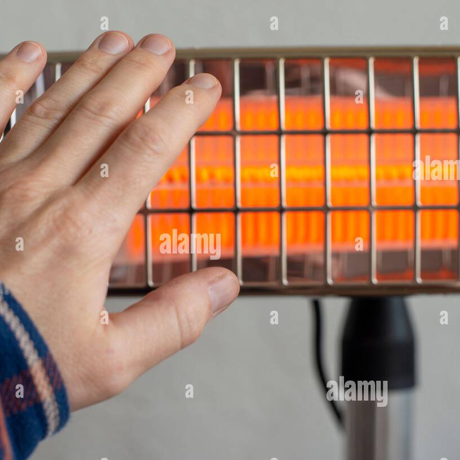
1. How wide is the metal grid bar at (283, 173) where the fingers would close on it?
0.3 centimeters
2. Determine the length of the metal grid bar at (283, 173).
11.8 centimeters
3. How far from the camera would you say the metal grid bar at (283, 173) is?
51.2 centimeters
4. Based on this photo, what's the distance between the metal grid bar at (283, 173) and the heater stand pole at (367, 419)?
17.4 centimeters
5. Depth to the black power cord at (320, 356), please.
67.3 centimeters
